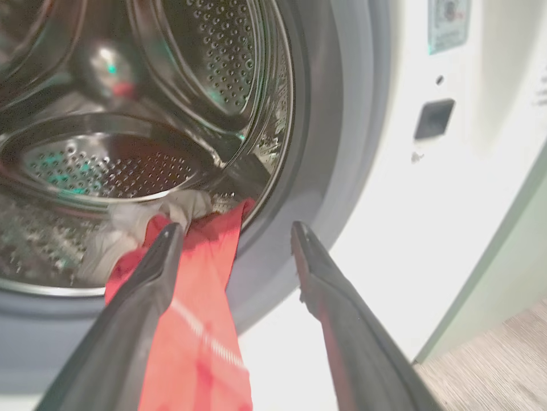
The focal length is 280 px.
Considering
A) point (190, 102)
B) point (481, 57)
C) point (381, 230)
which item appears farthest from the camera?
point (190, 102)

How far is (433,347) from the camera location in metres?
0.414

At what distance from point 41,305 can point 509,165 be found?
0.372 metres

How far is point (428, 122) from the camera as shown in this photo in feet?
0.559

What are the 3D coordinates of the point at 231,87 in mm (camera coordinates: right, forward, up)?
(-67, 429, 187)

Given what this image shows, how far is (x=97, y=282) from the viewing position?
0.263 meters

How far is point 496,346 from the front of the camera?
0.561 metres

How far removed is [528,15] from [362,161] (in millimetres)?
103

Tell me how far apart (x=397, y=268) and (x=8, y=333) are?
0.300m

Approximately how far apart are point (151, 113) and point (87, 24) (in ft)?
0.453

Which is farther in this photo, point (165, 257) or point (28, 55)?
point (28, 55)

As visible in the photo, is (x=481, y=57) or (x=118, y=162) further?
(x=118, y=162)

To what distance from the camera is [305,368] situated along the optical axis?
28.5cm

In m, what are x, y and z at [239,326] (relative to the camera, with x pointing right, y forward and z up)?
(-0.028, 0.222, -0.096)

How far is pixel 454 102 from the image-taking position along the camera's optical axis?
0.169m

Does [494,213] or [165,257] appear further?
[494,213]

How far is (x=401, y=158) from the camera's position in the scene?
18.0cm

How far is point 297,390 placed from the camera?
12.02 inches

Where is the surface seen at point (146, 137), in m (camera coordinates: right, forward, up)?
(-0.206, 0.434, 0.111)

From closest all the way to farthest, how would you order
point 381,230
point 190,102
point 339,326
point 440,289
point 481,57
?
1. point 339,326
2. point 481,57
3. point 381,230
4. point 440,289
5. point 190,102

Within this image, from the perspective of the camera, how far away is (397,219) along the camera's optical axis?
215 mm

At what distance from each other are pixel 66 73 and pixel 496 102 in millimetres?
455

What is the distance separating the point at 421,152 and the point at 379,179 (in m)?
0.031
